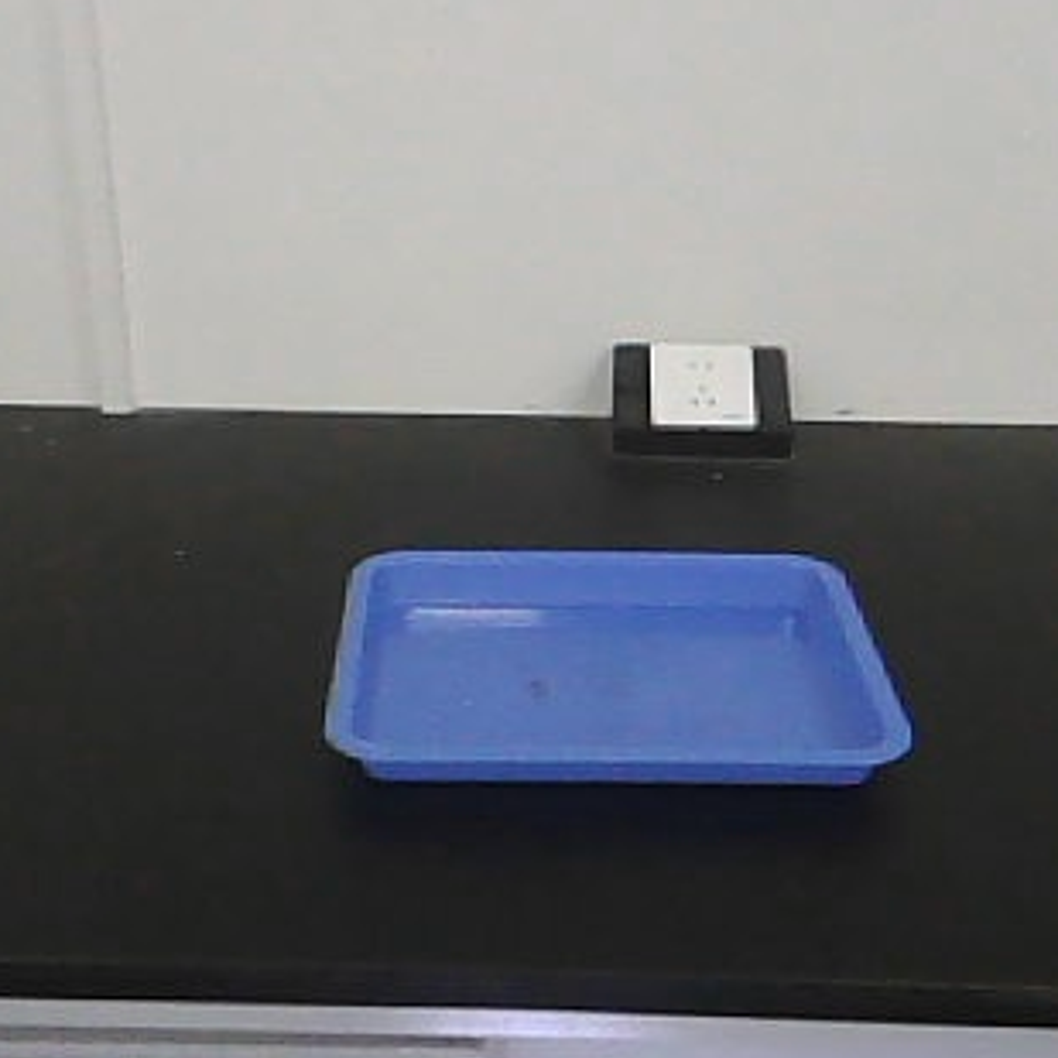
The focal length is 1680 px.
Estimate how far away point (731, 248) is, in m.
1.42
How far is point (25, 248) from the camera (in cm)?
146.1
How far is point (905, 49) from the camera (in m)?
1.36
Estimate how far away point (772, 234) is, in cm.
142.0
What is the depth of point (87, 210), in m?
1.44
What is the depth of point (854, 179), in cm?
138.9
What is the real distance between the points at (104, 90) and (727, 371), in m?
0.57
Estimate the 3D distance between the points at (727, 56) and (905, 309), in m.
0.26
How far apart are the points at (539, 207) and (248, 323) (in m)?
0.27
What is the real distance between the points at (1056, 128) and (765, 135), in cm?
23.8
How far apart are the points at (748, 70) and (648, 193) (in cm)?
12.6
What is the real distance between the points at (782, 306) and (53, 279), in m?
0.63
